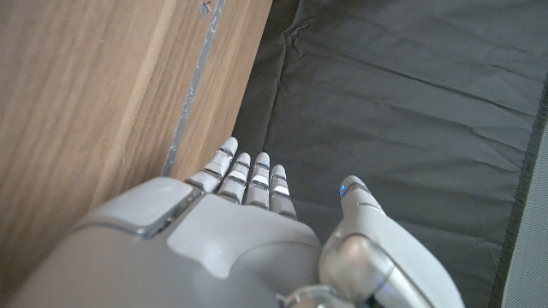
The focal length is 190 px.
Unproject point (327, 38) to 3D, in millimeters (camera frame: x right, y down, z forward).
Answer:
(137, -309, 521)

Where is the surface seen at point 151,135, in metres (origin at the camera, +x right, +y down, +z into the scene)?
(-0.121, -0.022, 0.182)

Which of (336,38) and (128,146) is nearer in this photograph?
(128,146)

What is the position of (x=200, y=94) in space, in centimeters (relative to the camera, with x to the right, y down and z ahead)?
(-10.3, -8.2, 25.6)

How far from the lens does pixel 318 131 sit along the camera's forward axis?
51.3 centimetres

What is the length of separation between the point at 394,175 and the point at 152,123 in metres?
0.572

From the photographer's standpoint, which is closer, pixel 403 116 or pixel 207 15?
pixel 207 15

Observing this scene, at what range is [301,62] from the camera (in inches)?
20.19

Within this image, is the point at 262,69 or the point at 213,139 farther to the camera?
the point at 262,69

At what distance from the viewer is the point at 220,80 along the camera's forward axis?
1.012 feet

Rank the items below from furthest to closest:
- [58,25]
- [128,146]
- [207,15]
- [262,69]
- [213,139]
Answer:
[262,69], [213,139], [207,15], [128,146], [58,25]

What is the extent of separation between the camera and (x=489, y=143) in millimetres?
559

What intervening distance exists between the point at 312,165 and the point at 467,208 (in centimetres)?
47.1

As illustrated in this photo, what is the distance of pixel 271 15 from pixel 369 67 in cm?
29.8

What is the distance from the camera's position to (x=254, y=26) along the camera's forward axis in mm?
415

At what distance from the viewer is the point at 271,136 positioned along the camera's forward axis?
0.501 m

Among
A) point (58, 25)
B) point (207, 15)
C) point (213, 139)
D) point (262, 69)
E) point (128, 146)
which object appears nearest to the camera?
point (58, 25)

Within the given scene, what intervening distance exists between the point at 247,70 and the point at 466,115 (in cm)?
63.5

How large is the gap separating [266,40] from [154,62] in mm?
416

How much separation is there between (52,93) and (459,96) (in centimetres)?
80.2

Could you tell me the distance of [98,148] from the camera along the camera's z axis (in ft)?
0.430

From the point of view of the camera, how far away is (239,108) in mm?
467

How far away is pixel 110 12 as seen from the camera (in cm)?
11.4
